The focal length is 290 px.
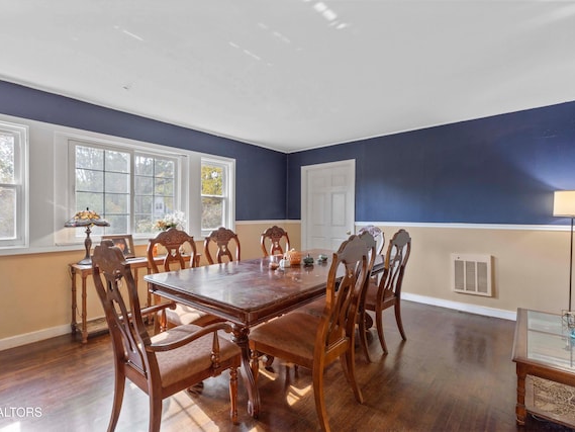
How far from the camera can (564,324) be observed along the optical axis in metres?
2.39

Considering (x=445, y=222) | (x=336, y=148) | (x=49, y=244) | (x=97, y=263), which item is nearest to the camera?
(x=97, y=263)

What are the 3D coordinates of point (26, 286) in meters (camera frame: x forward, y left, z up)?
(2.63, 2.44, -0.66)

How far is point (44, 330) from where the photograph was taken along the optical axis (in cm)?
273

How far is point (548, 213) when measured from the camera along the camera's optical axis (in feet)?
11.1

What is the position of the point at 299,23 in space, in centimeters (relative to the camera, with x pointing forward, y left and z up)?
(187, -7, 122)

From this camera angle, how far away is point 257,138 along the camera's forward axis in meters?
4.70

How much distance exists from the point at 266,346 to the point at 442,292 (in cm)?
313

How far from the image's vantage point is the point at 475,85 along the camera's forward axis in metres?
2.83

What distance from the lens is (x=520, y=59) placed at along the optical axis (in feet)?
7.80

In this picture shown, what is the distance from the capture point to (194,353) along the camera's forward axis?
153 cm

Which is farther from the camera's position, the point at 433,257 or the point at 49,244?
the point at 433,257

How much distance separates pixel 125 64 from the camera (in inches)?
90.8

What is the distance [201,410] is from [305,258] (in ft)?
4.42

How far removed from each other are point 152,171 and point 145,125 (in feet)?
1.85

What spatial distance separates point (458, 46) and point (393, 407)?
2493 mm

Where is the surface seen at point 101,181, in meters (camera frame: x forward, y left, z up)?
(3.22, 2.11, 0.39)

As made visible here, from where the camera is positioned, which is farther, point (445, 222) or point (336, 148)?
point (336, 148)

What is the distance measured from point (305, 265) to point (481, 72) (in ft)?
7.26

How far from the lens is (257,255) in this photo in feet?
16.7

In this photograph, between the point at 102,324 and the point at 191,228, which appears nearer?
the point at 102,324

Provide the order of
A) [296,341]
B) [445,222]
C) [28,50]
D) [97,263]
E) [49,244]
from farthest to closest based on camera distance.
[445,222] > [49,244] > [28,50] > [296,341] > [97,263]

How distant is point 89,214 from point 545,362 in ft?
12.1
